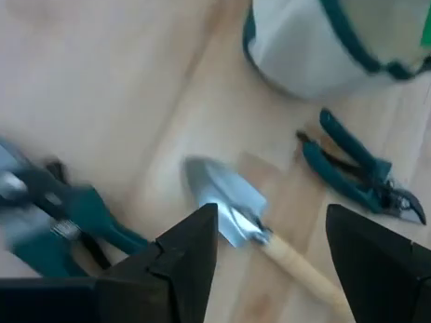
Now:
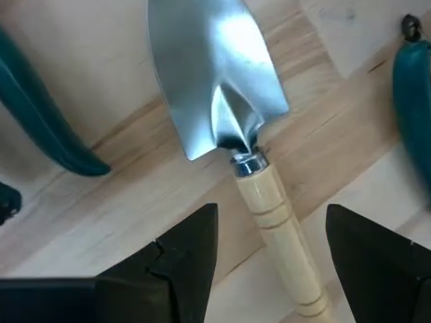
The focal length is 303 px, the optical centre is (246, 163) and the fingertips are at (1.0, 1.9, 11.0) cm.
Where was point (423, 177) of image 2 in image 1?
[349, 197]
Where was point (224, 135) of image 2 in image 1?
[247, 231]
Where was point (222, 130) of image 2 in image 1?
[245, 229]
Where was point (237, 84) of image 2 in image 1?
[240, 202]
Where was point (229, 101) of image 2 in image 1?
[240, 212]
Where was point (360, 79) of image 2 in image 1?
[293, 168]
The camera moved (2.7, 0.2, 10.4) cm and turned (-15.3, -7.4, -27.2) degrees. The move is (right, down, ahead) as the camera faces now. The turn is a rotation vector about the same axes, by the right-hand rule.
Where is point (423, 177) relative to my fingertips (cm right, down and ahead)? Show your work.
Match in image 1: (349, 197)
Lens distortion: small
Corrected for the turn = (349, 197) rotated by (15.3, 7.4, 27.2) degrees = (382, 173)
Shift in x = 382 - 423 = -41 px
Pixels from centre = 382 - 246 = 136 px
Depth = (focal length * move right - pixels from centre * move ahead) / shift = (303 * 2.7 - 136 * 10.4) / (-41) = (818.1 - 1414.4) / (-41) = -596.3 / (-41) = 14.5 cm
Right of the camera = (x - centre x) * depth / focal length = (423 - 246) * 14.5 / 303 = 8.5 cm
Down from the camera = (y - centre y) * depth / focal length = (177 - 163) * 14.5 / 303 = 0.7 cm
Offset = (right, down, depth) - fingertips = (8.5, 0.7, 14.5) - (1.0, 1.9, 11.0) = (7.5, -1.2, 3.5) cm
If I closed now, would that point be between the fingertips? no
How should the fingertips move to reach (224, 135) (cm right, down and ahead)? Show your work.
Match in image 1: (247, 231)
Lens distortion: small
Corrected for the turn = (247, 231) rotated by (15.3, 7.4, 27.2) degrees = (273, 154)
Shift in x = 273 - 224 = 49 px
Pixels from centre = 273 - 246 = 27 px
Depth = (focal length * move right - pixels from centre * move ahead) / shift = (303 * 2.7 - 27 * 10.4) / 49 = (818.1 - 280.8) / 49 = 537.3 / 49 = 11.0 cm
Right of the camera = (x - centre x) * depth / focal length = (224 - 246) * 11.0 / 303 = -0.8 cm
Down from the camera = (y - centre y) * depth / focal length = (135 - 163) * 11.0 / 303 = -1.0 cm
Offset = (right, down, depth) - fingertips = (-0.8, -1.0, 11.0) - (1.0, 1.9, 11.0) = (-1.8, -2.9, 0.0) cm
If I closed now, would that point be between the fingertips? no
